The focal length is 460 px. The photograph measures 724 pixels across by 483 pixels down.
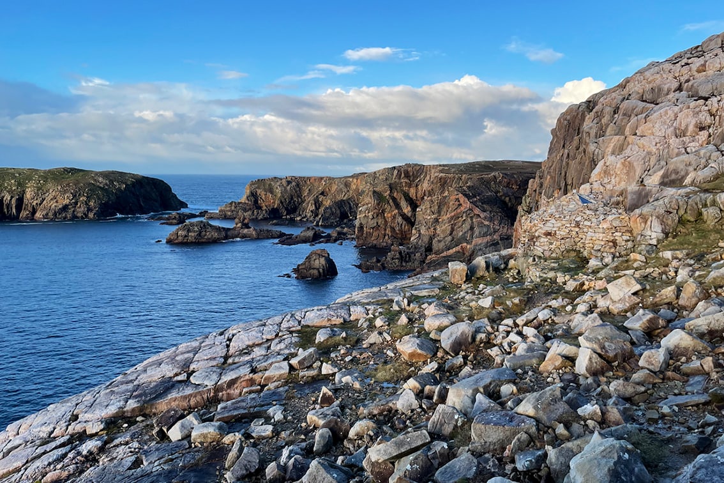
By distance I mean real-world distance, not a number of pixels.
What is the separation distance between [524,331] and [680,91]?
1926 centimetres

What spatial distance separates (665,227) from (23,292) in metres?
79.0

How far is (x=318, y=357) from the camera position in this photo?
50.3 feet

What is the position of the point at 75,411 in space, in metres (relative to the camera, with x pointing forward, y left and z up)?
(15.36, 9.57, -5.67)

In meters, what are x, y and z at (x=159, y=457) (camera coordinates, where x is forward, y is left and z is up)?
(11.88, 5.23, -5.57)

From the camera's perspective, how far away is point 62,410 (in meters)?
15.8

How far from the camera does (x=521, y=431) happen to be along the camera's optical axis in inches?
320

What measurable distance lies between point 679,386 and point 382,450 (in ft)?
19.7

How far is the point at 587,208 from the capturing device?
63.1 feet

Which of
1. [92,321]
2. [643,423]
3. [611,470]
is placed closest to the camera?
[611,470]

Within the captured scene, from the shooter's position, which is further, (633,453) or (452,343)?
(452,343)

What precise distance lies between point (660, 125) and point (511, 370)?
16.4 m

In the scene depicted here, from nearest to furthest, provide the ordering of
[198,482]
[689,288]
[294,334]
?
[198,482], [689,288], [294,334]

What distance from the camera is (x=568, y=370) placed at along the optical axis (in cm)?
1073

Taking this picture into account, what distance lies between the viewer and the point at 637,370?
9.99 meters

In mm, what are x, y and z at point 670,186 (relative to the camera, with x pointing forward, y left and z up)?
(18625, -12517, 2239)

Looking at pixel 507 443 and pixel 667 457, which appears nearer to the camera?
pixel 667 457

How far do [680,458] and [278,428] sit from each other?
28.2ft

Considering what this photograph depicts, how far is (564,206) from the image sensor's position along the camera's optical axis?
20.2m

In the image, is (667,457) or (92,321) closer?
(667,457)

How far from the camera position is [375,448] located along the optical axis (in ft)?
29.1

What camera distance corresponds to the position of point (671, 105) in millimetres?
21312

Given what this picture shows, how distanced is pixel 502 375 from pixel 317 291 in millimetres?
58988
